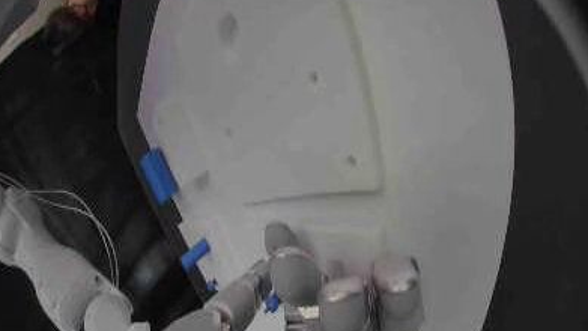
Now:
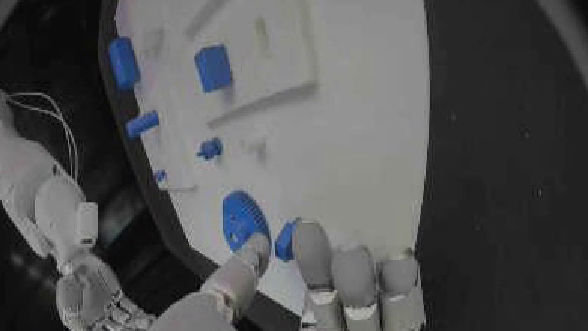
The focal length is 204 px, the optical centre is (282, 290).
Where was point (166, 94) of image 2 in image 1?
[215, 228]
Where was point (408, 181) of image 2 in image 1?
out of view
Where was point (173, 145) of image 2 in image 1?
[227, 270]
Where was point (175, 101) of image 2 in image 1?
[227, 239]
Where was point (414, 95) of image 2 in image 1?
out of view
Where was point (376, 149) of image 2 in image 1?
out of view
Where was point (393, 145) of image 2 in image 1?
out of view
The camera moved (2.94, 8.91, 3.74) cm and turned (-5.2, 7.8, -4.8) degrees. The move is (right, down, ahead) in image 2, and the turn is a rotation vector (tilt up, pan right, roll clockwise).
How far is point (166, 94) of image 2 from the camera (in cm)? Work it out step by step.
In image 1: (215, 228)
Lens distortion: too large to triangulate
Depth by eye ≈ 16.0 cm
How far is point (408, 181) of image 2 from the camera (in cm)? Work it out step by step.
In image 1: out of view, so can't triangulate
Depth by eye ≈ 8.4 cm
